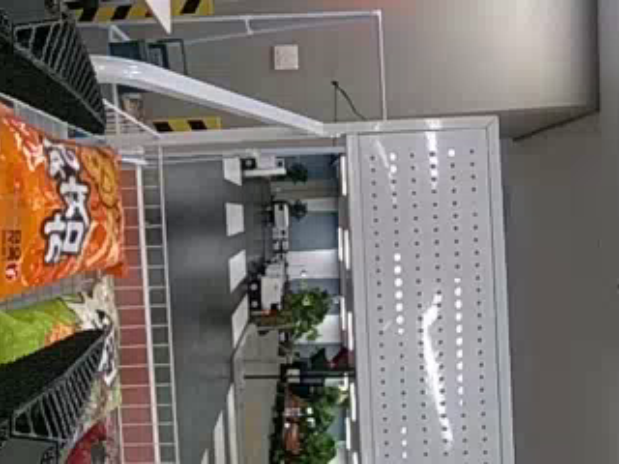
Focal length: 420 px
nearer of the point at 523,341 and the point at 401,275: The point at 401,275
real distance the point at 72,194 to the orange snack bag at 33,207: 0.05 m
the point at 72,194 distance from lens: 0.38 m
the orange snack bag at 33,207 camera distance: 0.33 m
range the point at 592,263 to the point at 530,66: 1.04 m
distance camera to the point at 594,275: 2.24 m
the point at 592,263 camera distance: 2.26 m
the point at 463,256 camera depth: 0.55 m
